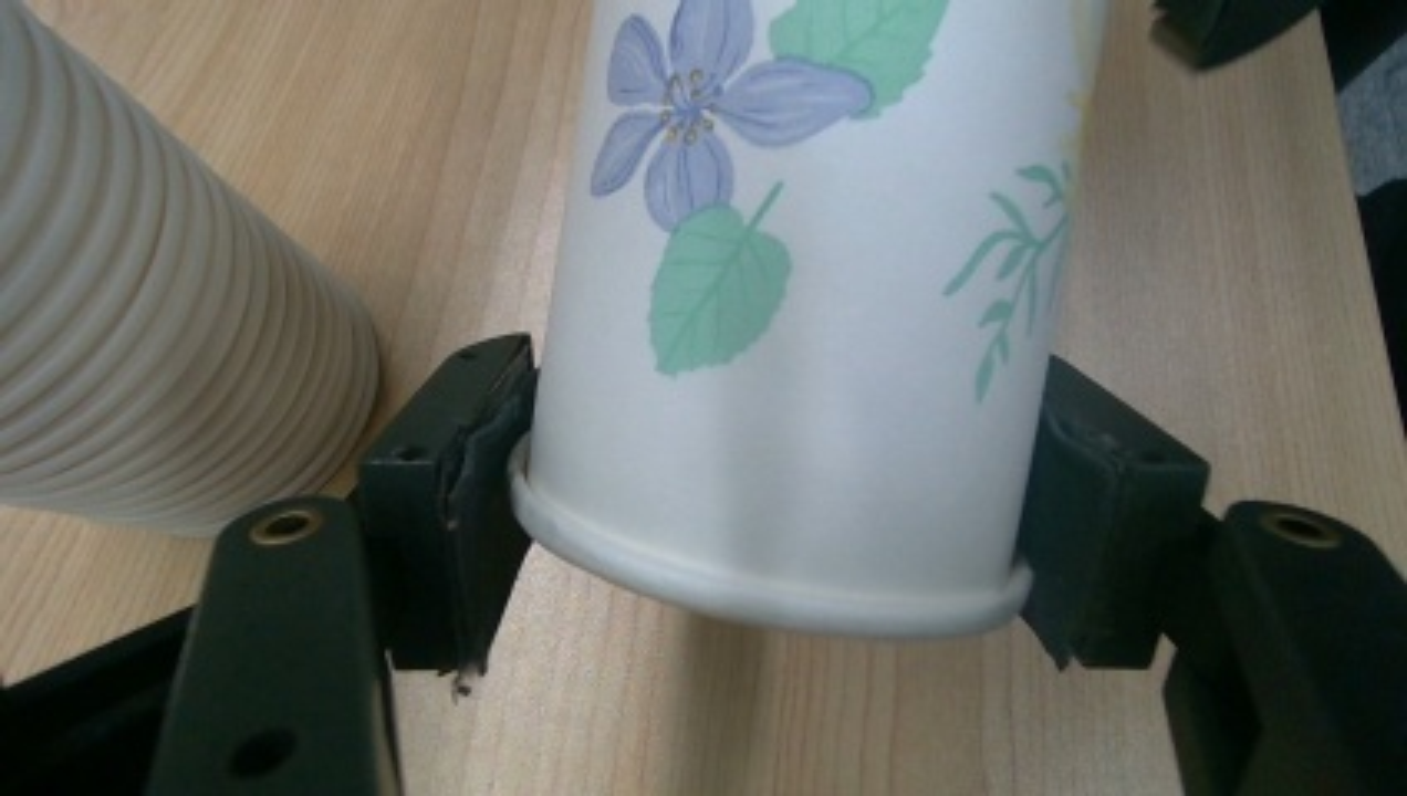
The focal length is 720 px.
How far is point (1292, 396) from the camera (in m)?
0.161
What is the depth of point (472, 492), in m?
0.068
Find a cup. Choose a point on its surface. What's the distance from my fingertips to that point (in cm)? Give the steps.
Where the fingertips would meet: pixel (767, 411), depth ≈ 11.2 cm
Cup: pixel (794, 300), depth ≈ 5.2 cm
Ahead = object depth - fingertip depth = 5.2 - 11.2 = -6.0 cm
Right of the fingertips ≈ -0.3 cm
Down from the fingertips ≈ -0.9 cm
Straight-line distance = √(ahead² + right² + down²) = √((-6.0)² + (-0.3)² + (-0.9)²) = 6.1 cm
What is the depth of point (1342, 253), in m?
0.172
